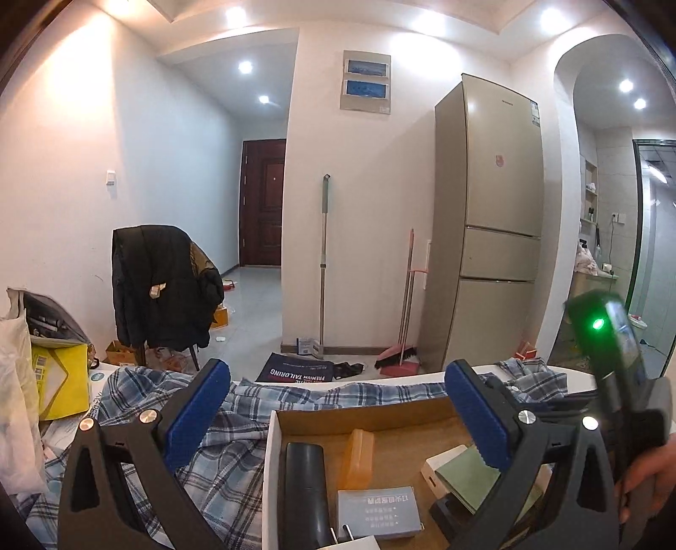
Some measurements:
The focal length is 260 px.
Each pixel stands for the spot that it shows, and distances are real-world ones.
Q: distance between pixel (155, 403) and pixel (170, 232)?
Taking depth into account, pixel (155, 403) and pixel (170, 232) are 1171 millimeters apart.

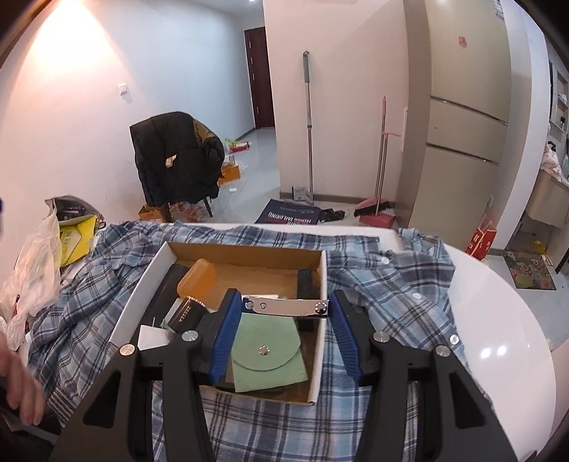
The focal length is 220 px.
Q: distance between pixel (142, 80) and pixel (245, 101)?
Taking depth into account, pixel (142, 80) and pixel (245, 101) are 2464 millimeters apart.

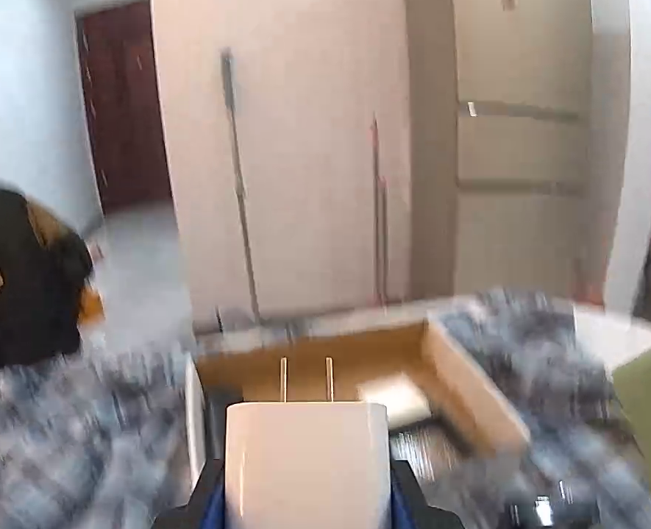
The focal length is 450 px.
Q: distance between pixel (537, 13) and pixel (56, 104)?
Taking depth into account, pixel (537, 13) and pixel (56, 104) are 3554 millimeters apart.

